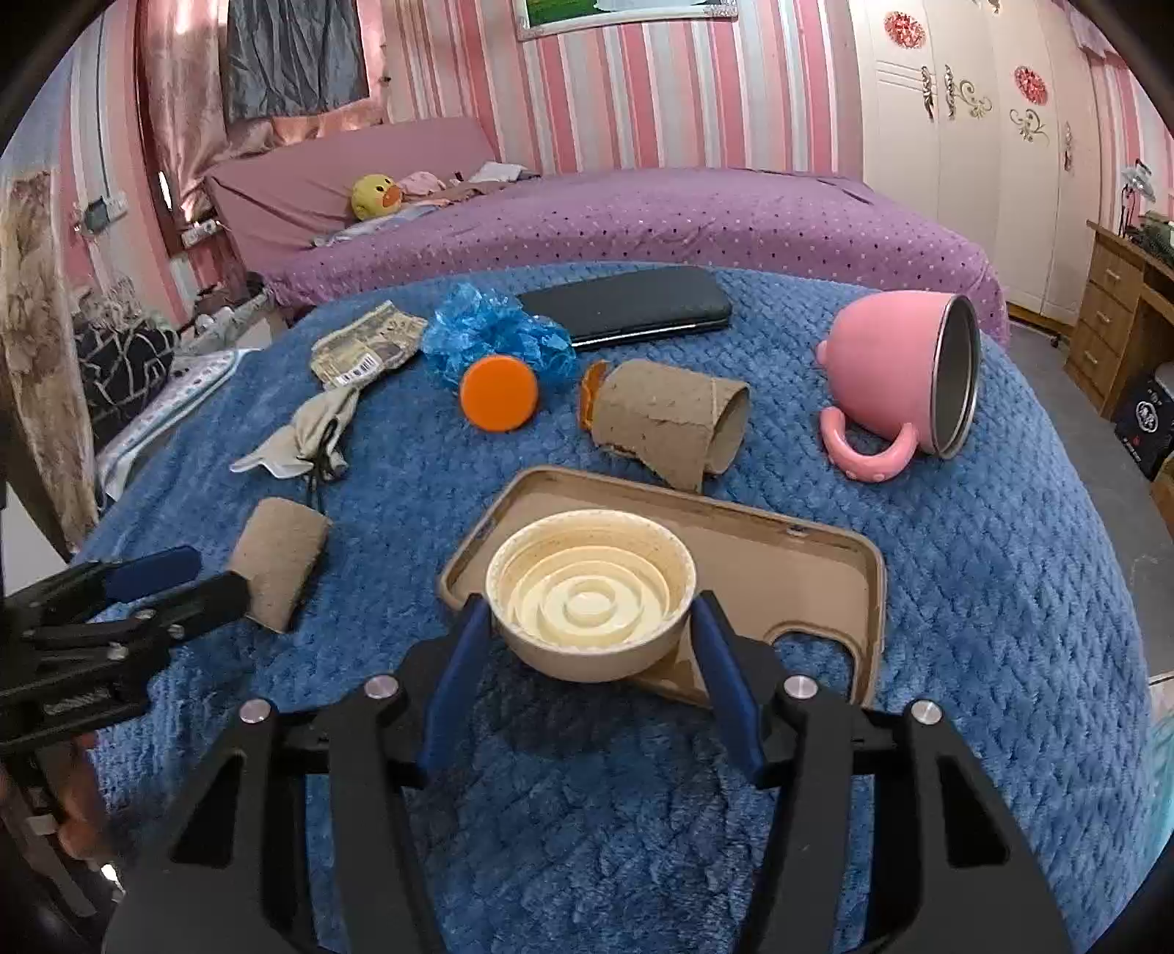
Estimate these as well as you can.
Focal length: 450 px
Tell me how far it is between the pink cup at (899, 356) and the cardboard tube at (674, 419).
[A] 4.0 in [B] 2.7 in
A
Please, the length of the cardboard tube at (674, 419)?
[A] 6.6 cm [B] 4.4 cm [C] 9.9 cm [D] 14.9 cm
A
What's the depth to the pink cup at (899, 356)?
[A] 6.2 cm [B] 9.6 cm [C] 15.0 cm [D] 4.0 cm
C
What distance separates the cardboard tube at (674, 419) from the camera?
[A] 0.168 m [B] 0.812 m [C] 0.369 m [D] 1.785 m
A
